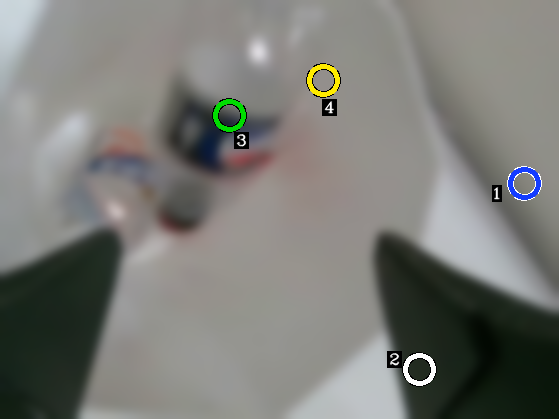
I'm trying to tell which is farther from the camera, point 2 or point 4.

Point 4.

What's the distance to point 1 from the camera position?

27 inches.

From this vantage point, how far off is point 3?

11 inches.

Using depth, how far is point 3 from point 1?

22 inches.

